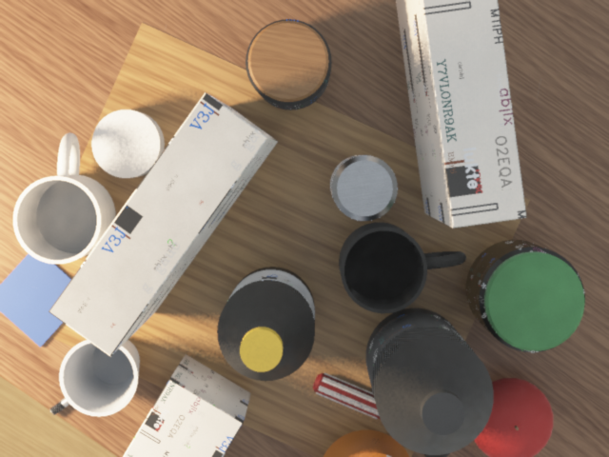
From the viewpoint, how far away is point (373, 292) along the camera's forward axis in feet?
4.60

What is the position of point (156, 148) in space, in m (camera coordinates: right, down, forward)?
(-0.128, -0.069, 1.361)

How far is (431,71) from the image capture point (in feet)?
3.66

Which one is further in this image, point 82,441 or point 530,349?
point 82,441

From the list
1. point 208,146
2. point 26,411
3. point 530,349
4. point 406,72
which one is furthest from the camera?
point 26,411

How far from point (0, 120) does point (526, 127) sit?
468 millimetres

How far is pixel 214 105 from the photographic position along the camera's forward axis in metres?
1.10

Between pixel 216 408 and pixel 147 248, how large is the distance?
205mm

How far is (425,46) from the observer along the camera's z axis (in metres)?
1.14

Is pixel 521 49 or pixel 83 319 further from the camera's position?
pixel 521 49

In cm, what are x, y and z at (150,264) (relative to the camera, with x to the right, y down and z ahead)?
(-10.7, 2.5, 110.1)

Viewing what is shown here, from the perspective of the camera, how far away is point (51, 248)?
54.81 inches

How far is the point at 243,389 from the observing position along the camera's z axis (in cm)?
140.5

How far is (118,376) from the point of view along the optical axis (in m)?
1.41

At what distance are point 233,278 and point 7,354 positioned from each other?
0.703ft

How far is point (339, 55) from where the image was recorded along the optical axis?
1.40 metres

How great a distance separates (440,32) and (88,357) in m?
0.47
